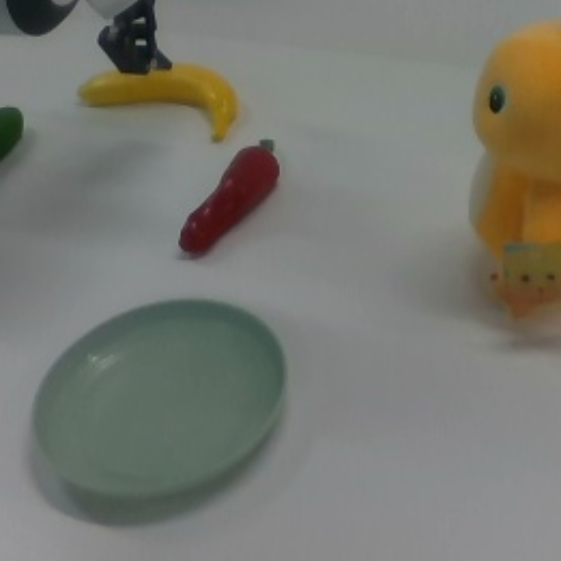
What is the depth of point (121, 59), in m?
1.198
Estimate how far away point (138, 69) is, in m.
1.211
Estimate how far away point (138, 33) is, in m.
1.213
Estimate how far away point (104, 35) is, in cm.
117.5
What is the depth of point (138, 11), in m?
1.195
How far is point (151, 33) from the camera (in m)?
1.208
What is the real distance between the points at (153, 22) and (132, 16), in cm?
3.0
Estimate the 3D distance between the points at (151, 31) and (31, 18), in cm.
22.6
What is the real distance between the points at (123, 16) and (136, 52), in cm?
3.6
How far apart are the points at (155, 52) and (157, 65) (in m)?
0.023
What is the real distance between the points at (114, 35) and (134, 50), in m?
0.026
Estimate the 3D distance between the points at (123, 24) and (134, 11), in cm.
1.6
